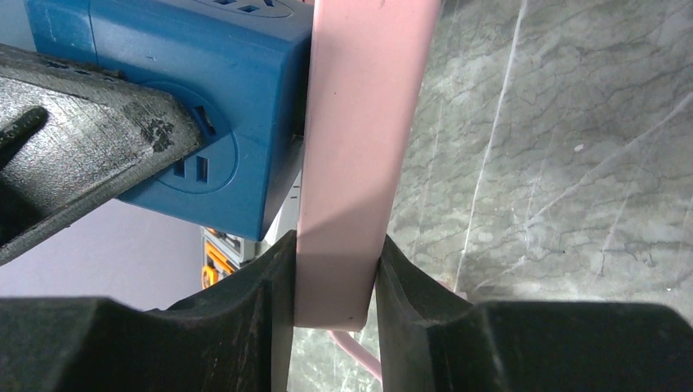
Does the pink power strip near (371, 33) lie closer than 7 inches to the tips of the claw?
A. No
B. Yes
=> B.
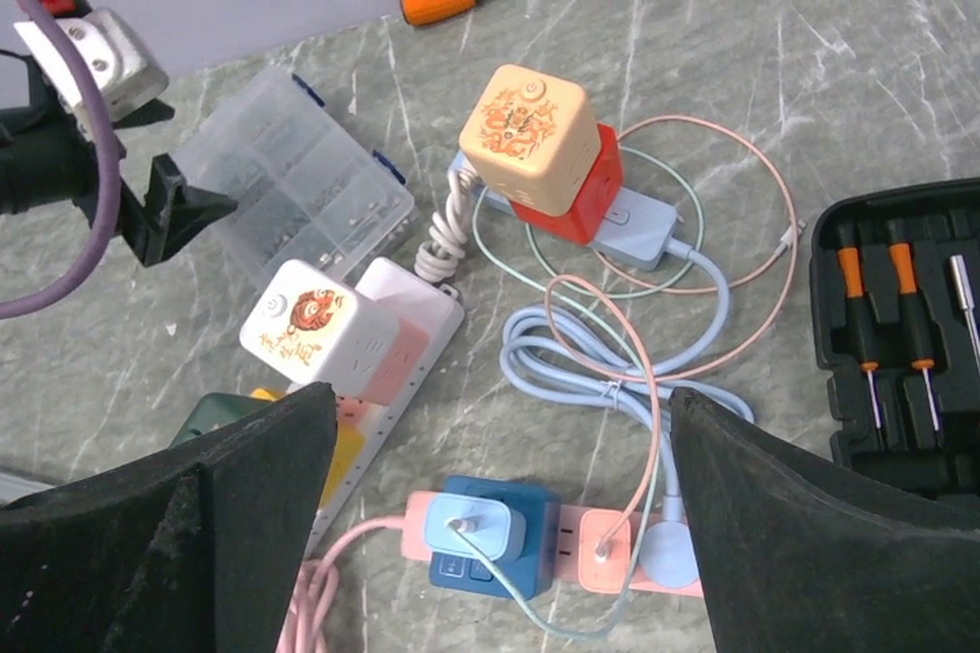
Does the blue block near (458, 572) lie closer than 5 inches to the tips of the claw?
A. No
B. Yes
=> A.
